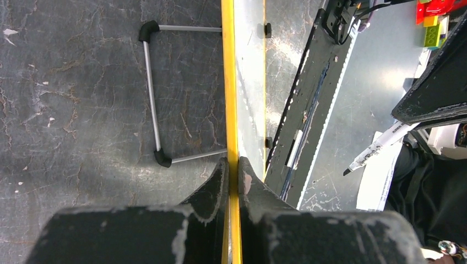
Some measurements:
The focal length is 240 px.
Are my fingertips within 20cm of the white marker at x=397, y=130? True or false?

True

